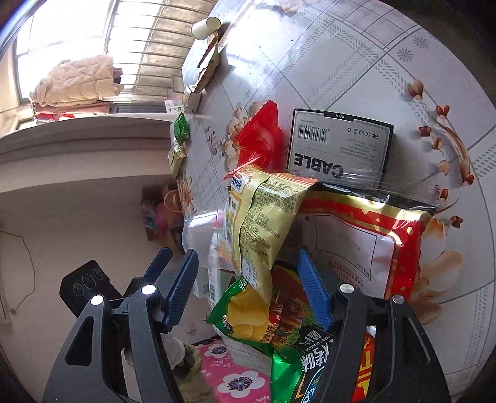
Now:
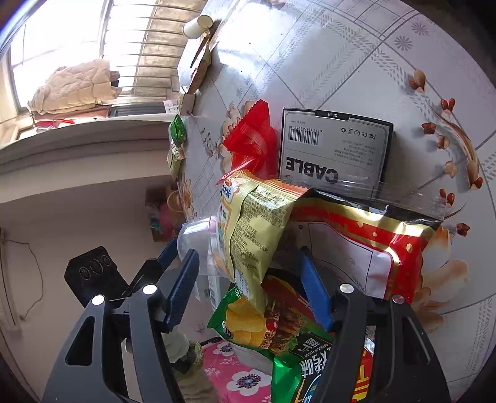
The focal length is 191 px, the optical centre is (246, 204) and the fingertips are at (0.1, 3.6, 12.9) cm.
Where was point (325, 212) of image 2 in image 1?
[331, 203]
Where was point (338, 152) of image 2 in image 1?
[343, 149]
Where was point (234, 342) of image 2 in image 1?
[234, 337]
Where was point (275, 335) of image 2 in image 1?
[277, 328]
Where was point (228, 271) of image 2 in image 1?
[233, 261]
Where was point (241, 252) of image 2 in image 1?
[252, 238]
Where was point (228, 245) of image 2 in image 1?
[237, 234]
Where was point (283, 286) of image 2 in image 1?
[289, 276]
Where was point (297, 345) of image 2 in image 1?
[299, 338]
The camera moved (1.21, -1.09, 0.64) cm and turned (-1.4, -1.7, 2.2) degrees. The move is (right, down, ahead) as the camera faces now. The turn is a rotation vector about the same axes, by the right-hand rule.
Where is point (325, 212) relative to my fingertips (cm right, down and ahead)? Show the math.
In image 1: (331, 203)
Lens distortion: small
With the camera's turn undone = (331, 203) rotated by (1.4, 1.7, -2.2) degrees = (338, 195)
Parallax in y = 195 - 212 = -17 px
Pixels from centre = 195 - 204 = -9 px
Depth = (focal length * move down - pixels from centre * move ahead) / parallax = (191 * (-1.09) - (-9) * 0.64) / (-17) = (-208.19 - (-5.76)) / (-17) = -202.43 / (-17) = 11.9 cm
Right of the camera ~ 5.2 cm
Down from the camera ~ 0.5 cm
From the fingertips = (right, down, depth) - fingertips = (5.2, 0.5, 11.9) - (0.1, 3.6, 12.9) = (5.1, -3.1, -1.0) cm
Between the fingers? no
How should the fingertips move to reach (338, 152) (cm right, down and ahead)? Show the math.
In image 1: (343, 149)
Lens distortion: too large to triangulate
Depth by eye ~ 10.9 cm
Right of the camera ~ 5.9 cm
Down from the camera ~ -3.3 cm
From the fingertips = (right, down, depth) - fingertips = (5.9, -3.3, 10.9) - (0.1, 3.6, 12.9) = (5.8, -6.9, -2.0) cm
Between the fingers? no
